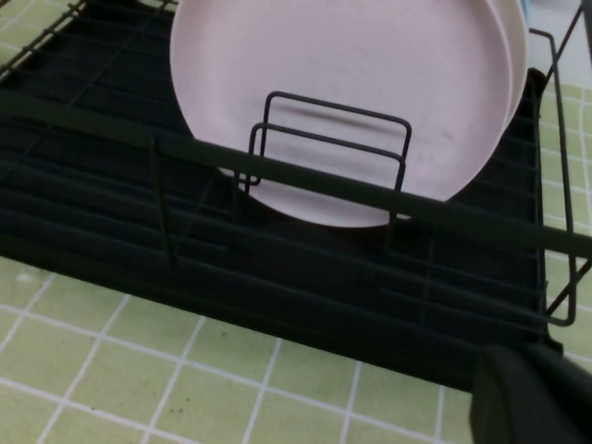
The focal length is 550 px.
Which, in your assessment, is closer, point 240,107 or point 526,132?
point 240,107

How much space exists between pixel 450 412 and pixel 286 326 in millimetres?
109

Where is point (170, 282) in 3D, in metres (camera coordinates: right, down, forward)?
(-0.073, 0.033, 0.346)

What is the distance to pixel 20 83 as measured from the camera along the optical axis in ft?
1.415

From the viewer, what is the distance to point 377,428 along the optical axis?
32.2 cm

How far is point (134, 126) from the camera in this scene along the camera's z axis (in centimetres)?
24.3

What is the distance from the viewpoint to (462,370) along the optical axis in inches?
13.15

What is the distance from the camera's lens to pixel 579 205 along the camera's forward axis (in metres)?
0.454

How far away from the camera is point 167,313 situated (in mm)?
352

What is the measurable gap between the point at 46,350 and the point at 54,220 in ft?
0.282

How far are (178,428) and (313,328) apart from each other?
0.096 m

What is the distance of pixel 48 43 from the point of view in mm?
467

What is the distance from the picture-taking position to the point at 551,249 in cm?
25.1

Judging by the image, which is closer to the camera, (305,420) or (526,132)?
(305,420)

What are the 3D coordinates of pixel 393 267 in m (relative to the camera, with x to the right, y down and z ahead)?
(0.071, 0.026, 0.376)

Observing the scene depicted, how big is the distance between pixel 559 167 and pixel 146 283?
1.162ft

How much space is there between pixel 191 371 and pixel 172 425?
0.116 ft

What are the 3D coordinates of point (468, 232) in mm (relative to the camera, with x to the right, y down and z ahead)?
(83, 1, 256)

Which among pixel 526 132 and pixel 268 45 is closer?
pixel 268 45

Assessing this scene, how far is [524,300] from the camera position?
36.9 centimetres

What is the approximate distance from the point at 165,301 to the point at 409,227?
6.98 inches
